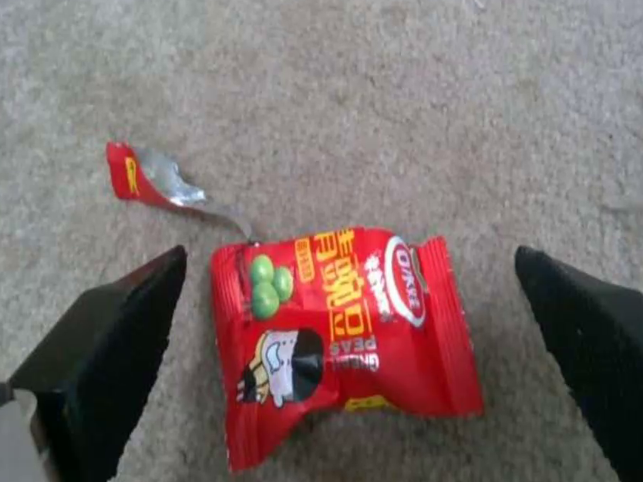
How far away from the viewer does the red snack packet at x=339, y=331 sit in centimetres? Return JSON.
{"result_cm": 10.8}
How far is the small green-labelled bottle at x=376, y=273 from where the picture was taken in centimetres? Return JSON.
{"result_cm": null}
